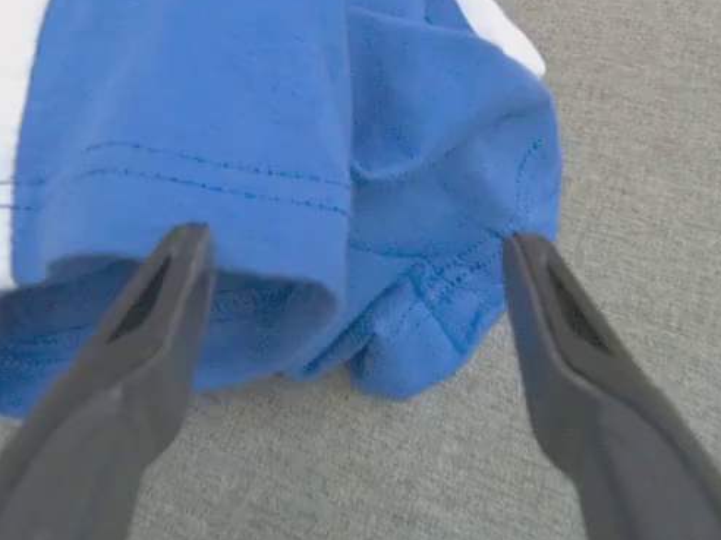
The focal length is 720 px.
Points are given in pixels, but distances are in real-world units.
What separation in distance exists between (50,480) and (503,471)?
0.415 feet

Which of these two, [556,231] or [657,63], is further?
[657,63]

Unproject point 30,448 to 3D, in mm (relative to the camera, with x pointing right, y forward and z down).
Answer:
(-32, 72, 17)

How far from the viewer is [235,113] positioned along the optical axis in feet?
0.420

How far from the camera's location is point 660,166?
0.212 meters

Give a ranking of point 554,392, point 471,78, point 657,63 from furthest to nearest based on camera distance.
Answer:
1. point 657,63
2. point 471,78
3. point 554,392

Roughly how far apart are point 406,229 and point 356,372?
4.2 centimetres

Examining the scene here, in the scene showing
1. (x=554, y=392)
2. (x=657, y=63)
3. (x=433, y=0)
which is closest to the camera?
(x=554, y=392)

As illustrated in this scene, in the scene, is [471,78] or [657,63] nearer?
[471,78]

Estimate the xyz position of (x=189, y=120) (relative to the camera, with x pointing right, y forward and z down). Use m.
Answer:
(-0.030, 0.125, -0.026)

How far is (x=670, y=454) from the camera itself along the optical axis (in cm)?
7.4

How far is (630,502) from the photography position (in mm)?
73

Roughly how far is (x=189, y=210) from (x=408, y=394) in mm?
84

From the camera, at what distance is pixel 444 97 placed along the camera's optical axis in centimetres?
15.7

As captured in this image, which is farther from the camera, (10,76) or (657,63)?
(657,63)

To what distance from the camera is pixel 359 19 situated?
0.518ft

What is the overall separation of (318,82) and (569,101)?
12.0cm

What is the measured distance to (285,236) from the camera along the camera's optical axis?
0.125 meters

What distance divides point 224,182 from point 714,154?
6.14 inches

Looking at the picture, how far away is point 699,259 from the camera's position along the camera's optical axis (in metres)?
0.196

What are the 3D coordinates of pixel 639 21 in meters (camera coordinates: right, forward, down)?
(0.097, 0.246, -0.086)

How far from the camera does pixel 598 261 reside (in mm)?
199

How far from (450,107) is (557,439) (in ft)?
0.290
